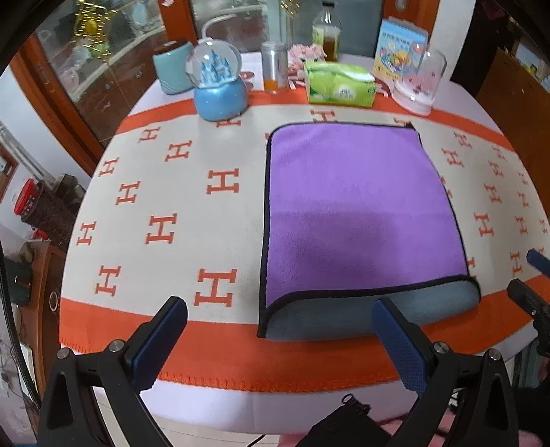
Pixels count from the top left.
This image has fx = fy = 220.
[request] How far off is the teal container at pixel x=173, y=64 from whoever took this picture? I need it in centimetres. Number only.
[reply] 37.8
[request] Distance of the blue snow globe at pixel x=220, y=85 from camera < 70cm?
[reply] yep
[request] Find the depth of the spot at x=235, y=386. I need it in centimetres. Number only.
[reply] 18.7
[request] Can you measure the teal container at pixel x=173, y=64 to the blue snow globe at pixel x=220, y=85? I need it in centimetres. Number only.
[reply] 20.5
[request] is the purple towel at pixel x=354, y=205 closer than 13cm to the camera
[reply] nope
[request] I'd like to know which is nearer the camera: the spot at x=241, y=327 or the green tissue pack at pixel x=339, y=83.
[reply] spot at x=241, y=327
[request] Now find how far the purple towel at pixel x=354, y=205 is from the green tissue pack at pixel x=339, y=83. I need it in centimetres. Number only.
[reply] 24.6
